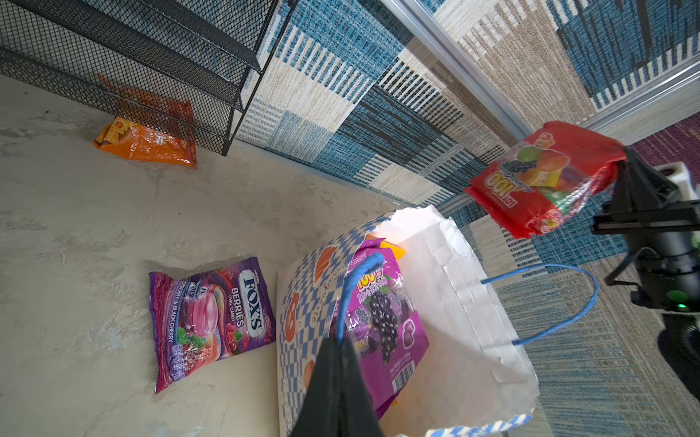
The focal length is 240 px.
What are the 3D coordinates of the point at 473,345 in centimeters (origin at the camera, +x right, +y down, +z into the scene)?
(18.8, 17.1, 33.3)

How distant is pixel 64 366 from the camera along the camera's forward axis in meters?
0.267

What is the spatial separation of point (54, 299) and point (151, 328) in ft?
0.344

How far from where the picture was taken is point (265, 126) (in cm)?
55.6

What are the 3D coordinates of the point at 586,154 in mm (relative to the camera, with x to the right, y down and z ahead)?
(343, -73, 334)

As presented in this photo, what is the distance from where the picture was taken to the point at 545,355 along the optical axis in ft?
2.096

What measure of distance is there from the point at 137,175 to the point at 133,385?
281 millimetres

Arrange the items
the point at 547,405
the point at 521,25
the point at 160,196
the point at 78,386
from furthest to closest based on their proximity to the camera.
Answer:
the point at 547,405 > the point at 521,25 > the point at 160,196 > the point at 78,386

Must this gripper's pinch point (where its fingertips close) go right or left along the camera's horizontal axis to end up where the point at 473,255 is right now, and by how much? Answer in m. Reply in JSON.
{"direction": "right", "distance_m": 0.196}

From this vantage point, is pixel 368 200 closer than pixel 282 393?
No

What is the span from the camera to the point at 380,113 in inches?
22.44

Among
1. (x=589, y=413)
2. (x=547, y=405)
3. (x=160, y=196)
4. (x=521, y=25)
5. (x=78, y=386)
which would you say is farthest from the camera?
(x=547, y=405)

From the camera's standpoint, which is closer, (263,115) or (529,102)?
(263,115)

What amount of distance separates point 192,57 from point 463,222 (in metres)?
0.901

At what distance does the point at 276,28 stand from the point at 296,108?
0.147 metres

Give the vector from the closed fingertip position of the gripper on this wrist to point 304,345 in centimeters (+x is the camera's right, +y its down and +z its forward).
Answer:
(-3.2, 7.8, 15.7)

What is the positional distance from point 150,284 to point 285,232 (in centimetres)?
24.1

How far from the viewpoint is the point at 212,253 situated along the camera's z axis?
410 mm

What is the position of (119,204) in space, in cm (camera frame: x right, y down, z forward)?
(-32.3, -1.0, 36.3)

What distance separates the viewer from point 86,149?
0.369 metres

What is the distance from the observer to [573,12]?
0.422 meters

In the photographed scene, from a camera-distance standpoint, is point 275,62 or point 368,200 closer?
point 275,62

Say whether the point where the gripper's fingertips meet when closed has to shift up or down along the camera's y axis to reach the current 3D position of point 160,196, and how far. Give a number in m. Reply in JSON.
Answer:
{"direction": "up", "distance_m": 0.074}

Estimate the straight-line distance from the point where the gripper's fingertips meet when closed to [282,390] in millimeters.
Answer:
281

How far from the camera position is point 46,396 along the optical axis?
0.251 meters

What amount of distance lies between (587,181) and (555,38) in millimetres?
313

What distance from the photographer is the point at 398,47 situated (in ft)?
1.480
